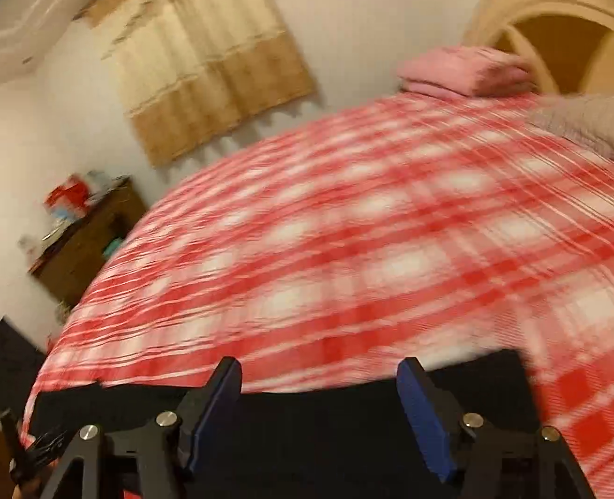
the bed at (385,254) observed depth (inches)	14.6
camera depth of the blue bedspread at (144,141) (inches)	not in frame
